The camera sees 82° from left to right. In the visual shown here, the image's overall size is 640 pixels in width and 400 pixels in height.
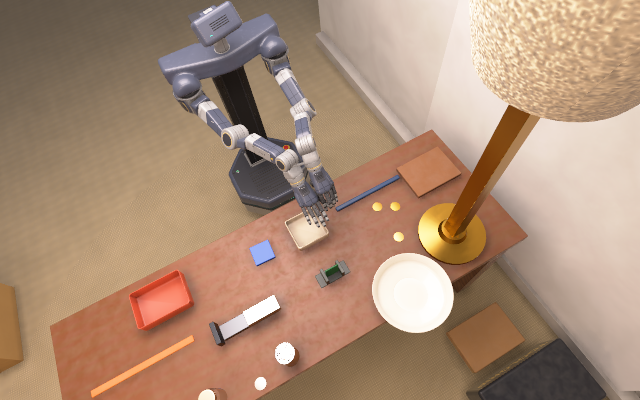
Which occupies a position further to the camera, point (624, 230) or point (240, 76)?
point (240, 76)

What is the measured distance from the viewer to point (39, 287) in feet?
8.136

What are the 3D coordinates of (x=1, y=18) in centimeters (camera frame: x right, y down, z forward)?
(-337.6, -192.4, 393.4)

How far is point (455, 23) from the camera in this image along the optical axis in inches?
66.33

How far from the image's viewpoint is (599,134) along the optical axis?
4.279 feet

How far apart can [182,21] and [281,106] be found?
5.140ft

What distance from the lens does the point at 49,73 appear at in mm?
3466

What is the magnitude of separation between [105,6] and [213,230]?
2.997 m

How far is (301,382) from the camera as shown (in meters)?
2.086

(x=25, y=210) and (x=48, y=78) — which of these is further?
(x=48, y=78)

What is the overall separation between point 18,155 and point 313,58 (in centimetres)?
257.4

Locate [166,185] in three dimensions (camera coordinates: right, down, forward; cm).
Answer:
(-114.8, -10.8, 277.7)

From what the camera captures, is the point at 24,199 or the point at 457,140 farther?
the point at 24,199

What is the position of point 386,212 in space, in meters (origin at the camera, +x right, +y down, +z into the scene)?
(0.300, 0.056, 1.673)

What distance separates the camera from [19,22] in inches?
152.54

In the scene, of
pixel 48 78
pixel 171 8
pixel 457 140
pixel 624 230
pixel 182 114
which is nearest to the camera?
pixel 624 230

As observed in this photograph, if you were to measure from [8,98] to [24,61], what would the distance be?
0.473 meters

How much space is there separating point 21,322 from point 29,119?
1.802 metres

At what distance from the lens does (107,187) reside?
2.812 meters

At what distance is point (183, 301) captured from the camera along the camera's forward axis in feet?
5.106

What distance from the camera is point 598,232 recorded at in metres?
1.511

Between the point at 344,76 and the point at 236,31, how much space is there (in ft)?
5.347

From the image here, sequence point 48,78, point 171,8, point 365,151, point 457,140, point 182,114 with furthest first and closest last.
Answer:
point 171,8
point 48,78
point 182,114
point 365,151
point 457,140
